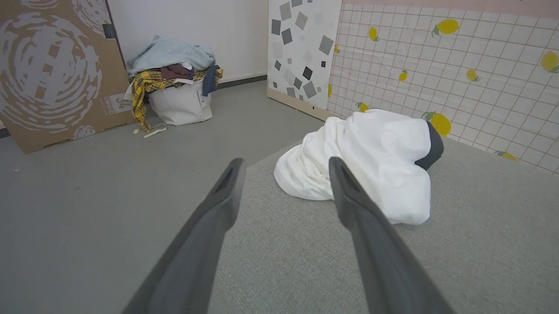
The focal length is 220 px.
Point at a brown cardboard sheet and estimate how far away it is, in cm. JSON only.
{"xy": [52, 74], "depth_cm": 95.0}
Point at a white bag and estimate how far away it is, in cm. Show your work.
Position in the image: (179, 104)
Opposite edges: (155, 112), (211, 98)
Apparent size = sqrt((211 - 155)^2 + (112 - 98)^2) = 58 px
Physical size ≈ 33.2 cm
Distance from the camera = focal length * physical size / apparent size = 220 * 33.2 / 58 = 125.9 cm
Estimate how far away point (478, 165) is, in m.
0.355
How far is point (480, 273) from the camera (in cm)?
20.0
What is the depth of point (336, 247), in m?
0.231
